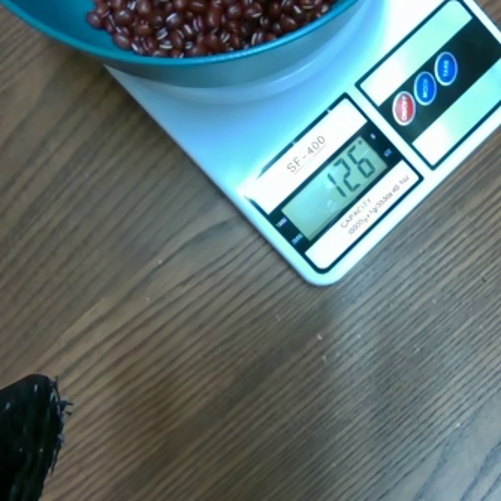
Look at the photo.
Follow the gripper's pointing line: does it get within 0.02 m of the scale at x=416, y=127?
No.
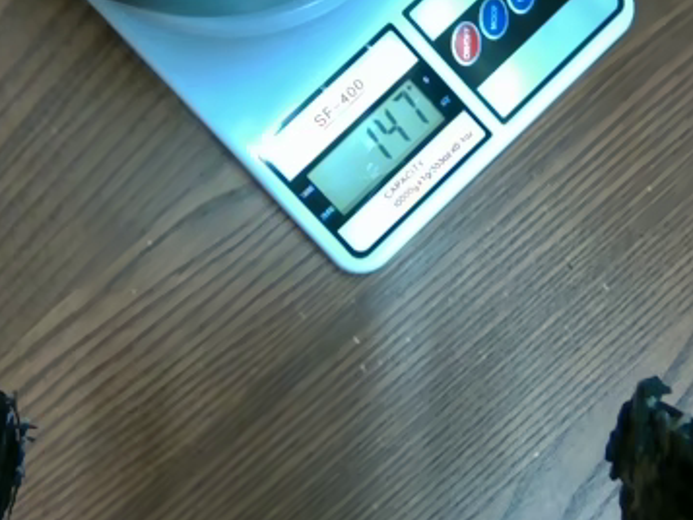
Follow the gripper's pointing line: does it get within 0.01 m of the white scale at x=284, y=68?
No.
